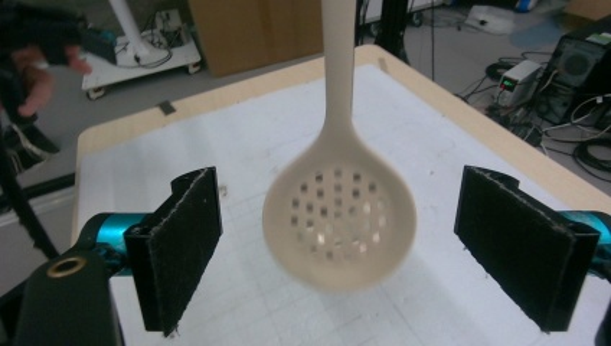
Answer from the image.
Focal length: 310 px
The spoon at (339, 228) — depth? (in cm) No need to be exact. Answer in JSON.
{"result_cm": 21}
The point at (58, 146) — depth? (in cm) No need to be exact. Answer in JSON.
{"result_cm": 152}
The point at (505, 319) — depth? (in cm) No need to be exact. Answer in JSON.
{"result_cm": 26}
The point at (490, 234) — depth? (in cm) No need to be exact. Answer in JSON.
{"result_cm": 8}
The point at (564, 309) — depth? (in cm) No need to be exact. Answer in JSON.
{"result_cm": 6}
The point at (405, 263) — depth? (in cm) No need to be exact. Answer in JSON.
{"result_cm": 31}
